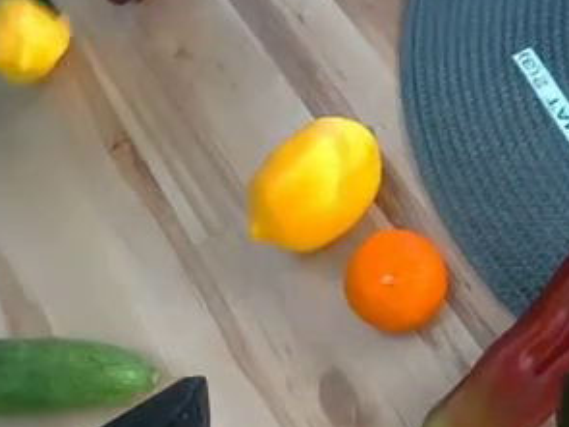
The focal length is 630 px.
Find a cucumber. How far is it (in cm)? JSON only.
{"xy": [16, 377], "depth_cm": 29.8}
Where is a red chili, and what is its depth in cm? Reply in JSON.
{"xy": [546, 339], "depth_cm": 23.6}
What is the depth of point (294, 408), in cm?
29.1
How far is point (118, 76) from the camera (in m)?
0.359
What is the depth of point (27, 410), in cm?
30.9
